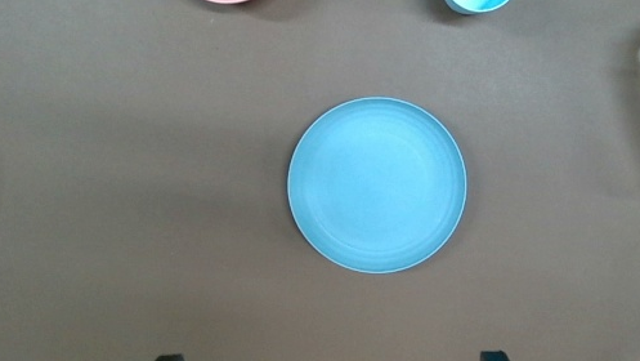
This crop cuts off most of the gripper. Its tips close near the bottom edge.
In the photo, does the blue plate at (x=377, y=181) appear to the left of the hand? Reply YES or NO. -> NO.
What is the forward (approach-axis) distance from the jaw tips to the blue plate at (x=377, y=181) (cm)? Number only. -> 41.2
